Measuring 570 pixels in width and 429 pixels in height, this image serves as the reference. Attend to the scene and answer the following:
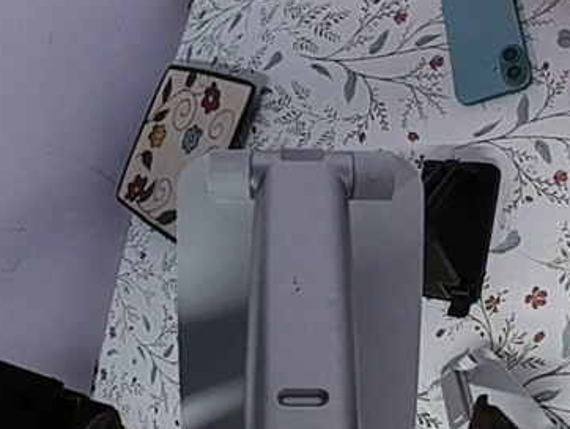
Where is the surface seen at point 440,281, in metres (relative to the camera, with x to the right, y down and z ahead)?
(0.113, 0.050, 0.381)

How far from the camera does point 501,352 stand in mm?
379

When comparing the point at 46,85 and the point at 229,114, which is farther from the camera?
the point at 46,85

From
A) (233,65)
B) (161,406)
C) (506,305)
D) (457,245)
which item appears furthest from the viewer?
(233,65)

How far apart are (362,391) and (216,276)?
0.05 m

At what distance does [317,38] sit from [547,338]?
401 millimetres

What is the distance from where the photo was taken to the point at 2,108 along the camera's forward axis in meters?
0.66

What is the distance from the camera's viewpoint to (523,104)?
40.7 centimetres

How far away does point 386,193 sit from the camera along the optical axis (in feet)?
0.41

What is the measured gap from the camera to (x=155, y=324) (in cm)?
66.0

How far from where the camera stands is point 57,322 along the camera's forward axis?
0.76 meters

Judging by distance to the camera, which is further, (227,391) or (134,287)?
(134,287)

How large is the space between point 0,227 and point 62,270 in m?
0.12

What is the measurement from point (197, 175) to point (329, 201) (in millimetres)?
41

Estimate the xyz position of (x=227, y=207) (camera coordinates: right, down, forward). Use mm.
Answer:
(-15, -2, 139)

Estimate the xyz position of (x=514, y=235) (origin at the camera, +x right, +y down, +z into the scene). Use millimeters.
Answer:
(178, 19, 393)

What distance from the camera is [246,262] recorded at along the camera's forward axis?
138 millimetres

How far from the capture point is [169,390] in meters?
0.62

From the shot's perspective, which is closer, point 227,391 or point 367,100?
point 227,391

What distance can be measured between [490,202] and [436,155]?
72mm

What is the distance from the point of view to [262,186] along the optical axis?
0.12m

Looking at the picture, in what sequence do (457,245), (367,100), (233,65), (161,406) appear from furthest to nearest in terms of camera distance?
(233,65) > (161,406) > (367,100) > (457,245)
